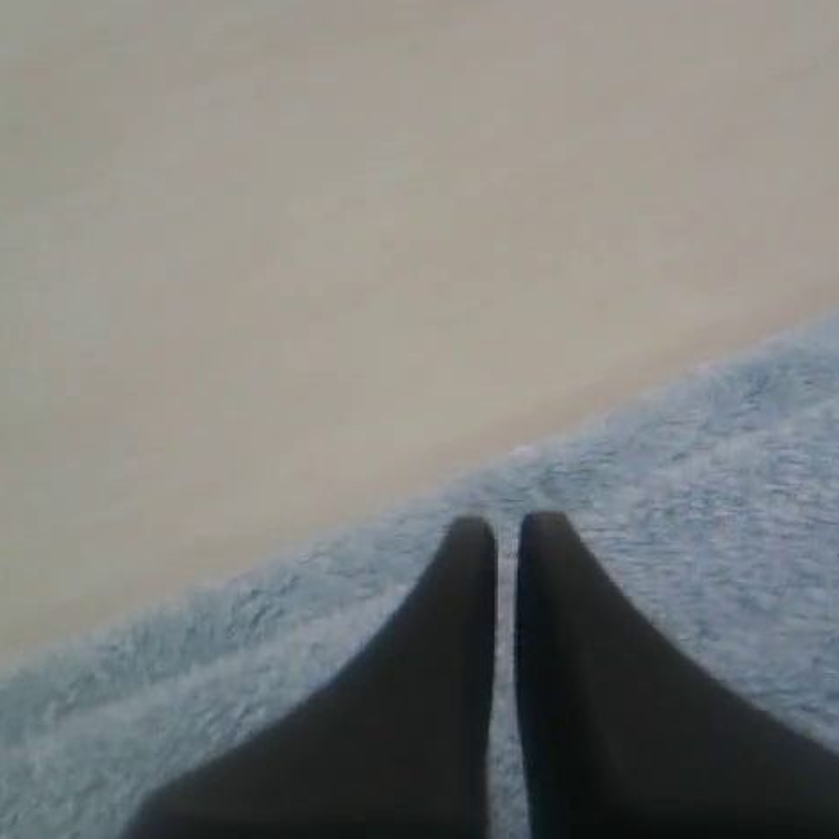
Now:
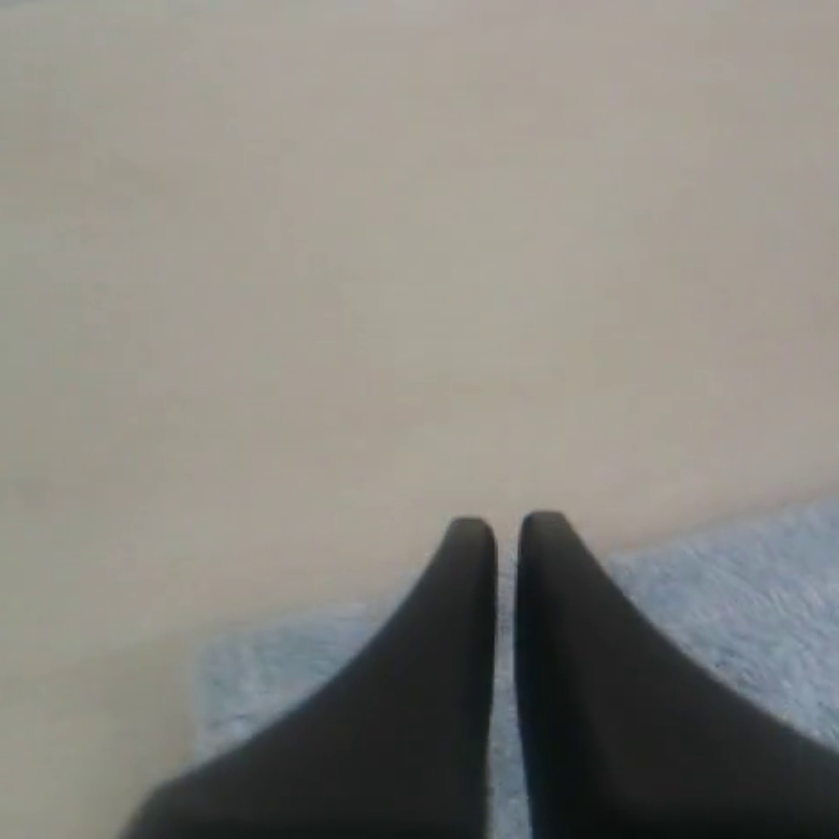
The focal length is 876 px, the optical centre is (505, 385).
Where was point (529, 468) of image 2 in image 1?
[88, 489]
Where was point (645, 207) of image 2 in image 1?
[193, 166]
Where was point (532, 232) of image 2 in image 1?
[69, 225]
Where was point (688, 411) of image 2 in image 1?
[265, 373]
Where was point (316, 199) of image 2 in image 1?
out of view
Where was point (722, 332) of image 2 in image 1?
[293, 278]
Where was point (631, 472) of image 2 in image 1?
[208, 459]
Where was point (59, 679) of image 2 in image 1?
out of view
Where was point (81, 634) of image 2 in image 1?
out of view
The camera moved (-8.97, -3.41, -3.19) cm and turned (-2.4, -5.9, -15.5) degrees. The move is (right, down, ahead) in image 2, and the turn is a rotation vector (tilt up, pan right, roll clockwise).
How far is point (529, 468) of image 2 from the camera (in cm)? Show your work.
In image 1: (88, 489)
Lens distortion: small
Without the rotation = (88, 489) rotated by (2.4, 5.9, 15.5) degrees = (186, 351)
Shift in x = 186 − 529 = -343 px
Pixels from centre = 186 − 505 = -319 px
Depth = (focal length × move right − pixels from centre × move ahead) / shift = (876 × (-8.97) − (-319) × (-3.19)) / (-343) = (-7857.72 − 1017.61) / (-343) = -8875.33 / (-343) = 25.9 cm
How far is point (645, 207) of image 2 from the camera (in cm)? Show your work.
In image 1: (193, 166)
Lens distortion: small
Without the rotation = (193, 166) rotated by (2.4, 5.9, 15.5) degrees = (360, 71)
Shift in x = 360 − 645 = -285 px
Pixels from centre = 360 − 505 = -145 px
Depth = (focal length × move right − pixels from centre × move ahead) / shift = (876 × (-8.97) − (-145) × (-3.19)) / (-285) = (-7857.72 − 462.55) / (-285) = -8320.27 / (-285) = 29.2 cm
